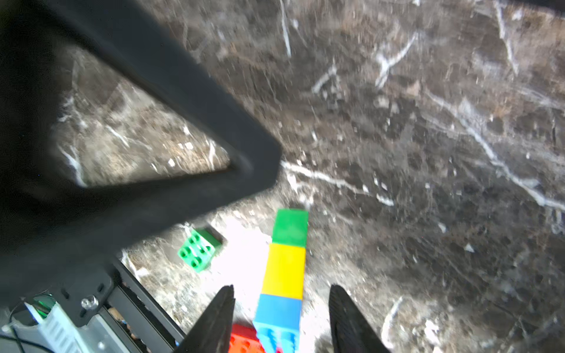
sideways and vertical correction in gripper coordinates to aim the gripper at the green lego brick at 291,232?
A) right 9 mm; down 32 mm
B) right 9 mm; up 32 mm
A) right 9 mm; down 32 mm
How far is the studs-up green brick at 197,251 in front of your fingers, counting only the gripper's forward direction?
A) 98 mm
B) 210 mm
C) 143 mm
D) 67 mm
A) 98 mm
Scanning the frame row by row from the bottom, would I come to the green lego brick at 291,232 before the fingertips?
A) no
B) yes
A) no
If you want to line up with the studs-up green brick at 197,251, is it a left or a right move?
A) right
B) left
B) left
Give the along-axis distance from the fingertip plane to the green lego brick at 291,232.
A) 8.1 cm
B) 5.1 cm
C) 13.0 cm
A) 8.1 cm
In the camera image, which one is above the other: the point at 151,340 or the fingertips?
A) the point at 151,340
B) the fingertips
B) the fingertips
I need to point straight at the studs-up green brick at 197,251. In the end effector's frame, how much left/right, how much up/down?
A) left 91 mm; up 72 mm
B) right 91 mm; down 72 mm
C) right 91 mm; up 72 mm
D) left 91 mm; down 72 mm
D) left 91 mm; down 72 mm
